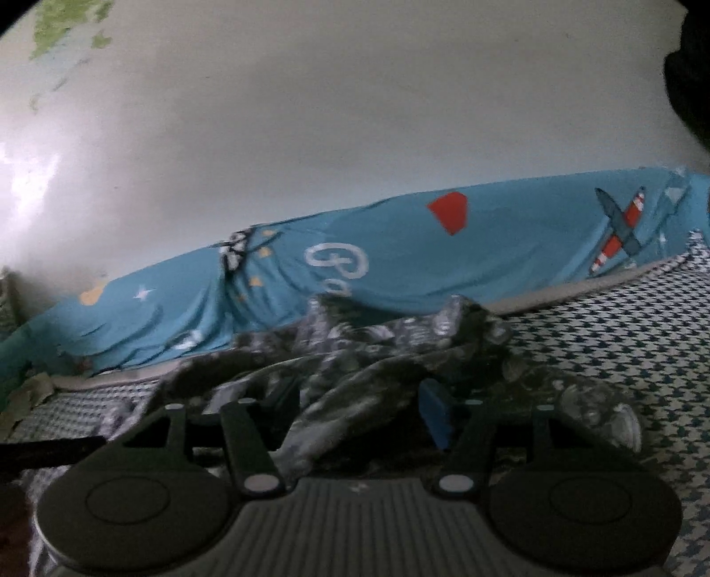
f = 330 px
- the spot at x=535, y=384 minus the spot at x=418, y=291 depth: -16 cm.
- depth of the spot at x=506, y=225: 43 cm.
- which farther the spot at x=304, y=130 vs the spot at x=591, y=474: The spot at x=304, y=130.
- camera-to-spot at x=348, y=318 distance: 44 cm.
